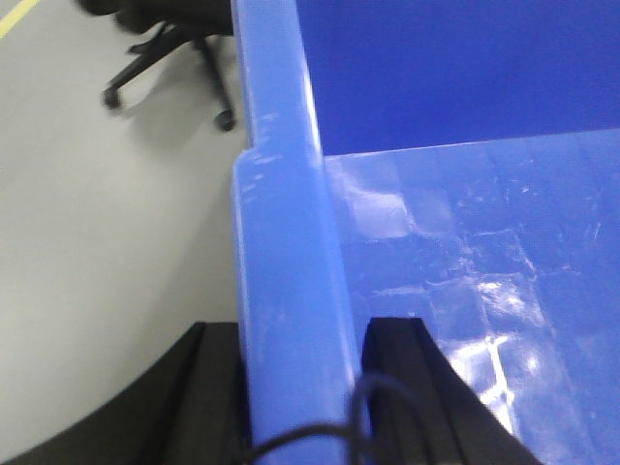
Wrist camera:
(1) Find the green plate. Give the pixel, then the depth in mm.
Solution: not in this picture
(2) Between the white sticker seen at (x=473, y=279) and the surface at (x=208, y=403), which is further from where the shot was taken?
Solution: no white sticker in view
(3) At which pixel can you see the blue bin, and how far away, in mm?
Solution: (x=291, y=241), 113 mm
